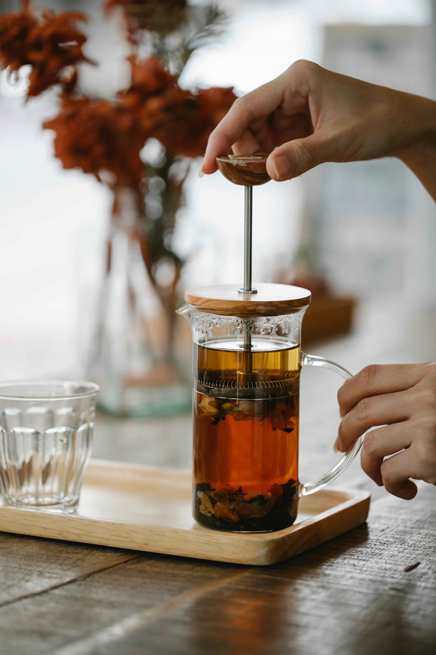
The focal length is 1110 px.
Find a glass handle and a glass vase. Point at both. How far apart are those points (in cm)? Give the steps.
Glass handle: pixel (350, 452), depth ≈ 80.3 cm
Glass vase: pixel (135, 330), depth ≈ 139.3 cm
Gap in the image plane ≈ 21.7 cm
Depth gap = 139.3 - 80.3 = 59.0 cm
Total distance = √(gap in the image plane² + depth gap²) = √(21.7² + 59.0²) = 62.9 cm
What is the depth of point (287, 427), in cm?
77.3
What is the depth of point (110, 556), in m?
0.753
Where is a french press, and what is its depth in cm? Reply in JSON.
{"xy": [248, 391], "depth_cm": 75.5}
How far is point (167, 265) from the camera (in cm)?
139.4
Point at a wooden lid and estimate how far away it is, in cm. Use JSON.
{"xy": [248, 302], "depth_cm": 73.8}
